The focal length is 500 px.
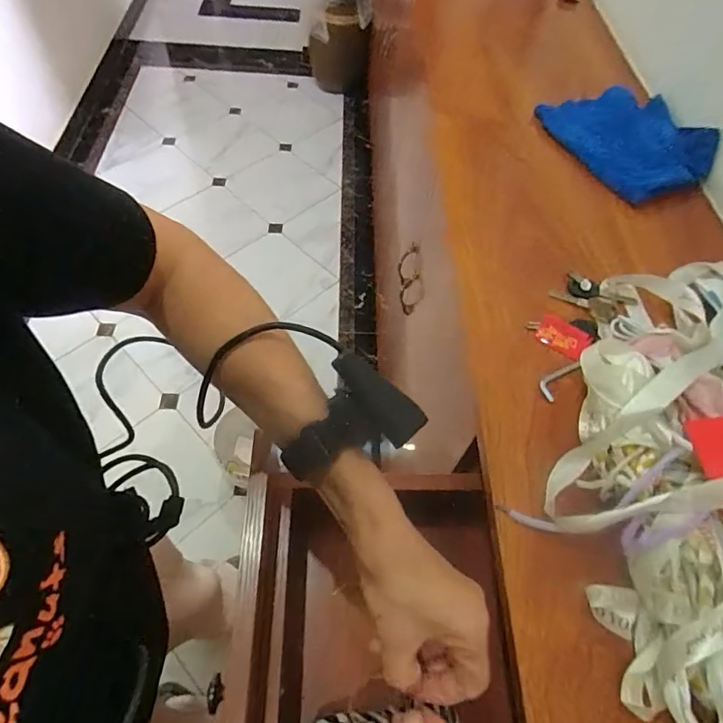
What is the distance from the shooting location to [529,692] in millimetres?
355

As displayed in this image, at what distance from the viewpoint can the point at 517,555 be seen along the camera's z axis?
39.6 centimetres

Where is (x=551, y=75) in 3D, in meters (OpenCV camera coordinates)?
(0.446, -0.675, 1.162)

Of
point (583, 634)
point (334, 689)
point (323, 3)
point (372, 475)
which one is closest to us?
point (372, 475)

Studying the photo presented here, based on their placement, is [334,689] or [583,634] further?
[334,689]

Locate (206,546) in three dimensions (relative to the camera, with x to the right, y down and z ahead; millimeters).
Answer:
(-395, 469, 1269)

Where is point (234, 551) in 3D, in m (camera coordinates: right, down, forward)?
(-0.323, 0.478, 1.258)

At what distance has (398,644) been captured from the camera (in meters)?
0.301

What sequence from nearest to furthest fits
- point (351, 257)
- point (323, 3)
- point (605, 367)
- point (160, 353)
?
point (605, 367) < point (160, 353) < point (351, 257) < point (323, 3)

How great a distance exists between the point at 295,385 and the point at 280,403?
1.5cm

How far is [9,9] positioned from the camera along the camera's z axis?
2.081 m

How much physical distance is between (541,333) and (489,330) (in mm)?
51

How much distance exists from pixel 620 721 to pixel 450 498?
205mm

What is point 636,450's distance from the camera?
399 mm

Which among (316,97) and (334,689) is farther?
(316,97)

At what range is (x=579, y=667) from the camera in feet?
1.171

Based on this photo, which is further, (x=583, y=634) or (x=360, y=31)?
(x=360, y=31)

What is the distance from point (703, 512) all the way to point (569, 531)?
8.9 cm

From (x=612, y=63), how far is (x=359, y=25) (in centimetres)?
166.7

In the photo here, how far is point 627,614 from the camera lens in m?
0.362

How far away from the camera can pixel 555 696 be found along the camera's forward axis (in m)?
0.350

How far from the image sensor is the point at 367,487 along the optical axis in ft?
1.033

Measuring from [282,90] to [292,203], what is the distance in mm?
769
